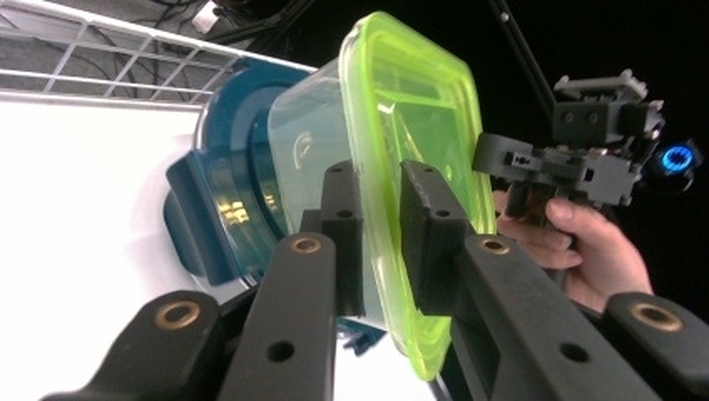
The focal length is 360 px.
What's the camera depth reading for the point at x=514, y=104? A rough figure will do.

1159 mm

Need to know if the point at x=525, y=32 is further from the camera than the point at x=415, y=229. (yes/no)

Yes

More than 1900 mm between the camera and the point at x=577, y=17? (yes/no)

No

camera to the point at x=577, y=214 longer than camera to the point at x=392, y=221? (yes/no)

Yes

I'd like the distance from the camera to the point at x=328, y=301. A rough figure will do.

61 mm

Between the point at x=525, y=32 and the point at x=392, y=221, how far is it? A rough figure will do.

1260 mm

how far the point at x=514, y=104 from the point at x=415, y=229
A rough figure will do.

1218 mm

